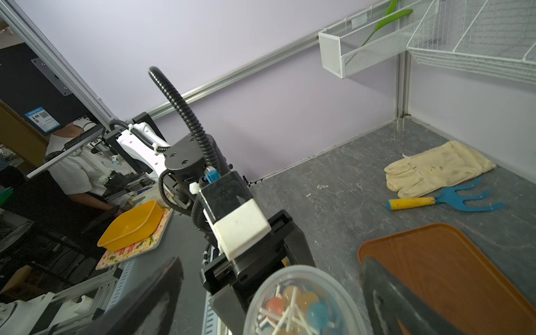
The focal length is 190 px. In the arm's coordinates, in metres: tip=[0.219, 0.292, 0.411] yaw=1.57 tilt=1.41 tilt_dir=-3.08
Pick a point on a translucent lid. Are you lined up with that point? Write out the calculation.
Translucent lid: pixel (308, 297)
Where the gripper would land, going straight down: (285, 290)
Error right in the image ≈ 0.011 m
Error up in the image ≈ -0.003 m
Image right, in the arm's axes = (cos(yaw), sin(yaw)) = (cos(1.57), sin(1.57)) = (0.001, 1.000)
Image up, in the arm's axes = (-sin(yaw), cos(yaw)) = (-1.000, 0.001)
Move = error right · image right + error up · image up = 0.011 · (0.001, 1.000) + (-0.003) · (-1.000, 0.001) = (0.003, 0.011) m
New position = tip + move = (0.219, 0.292) + (0.003, 0.011) = (0.222, 0.303) m
Length of the move = √(0.003² + 0.011²) = 0.011 m
Lined up (within 0.02 m)? 0.011 < 0.02, so yes
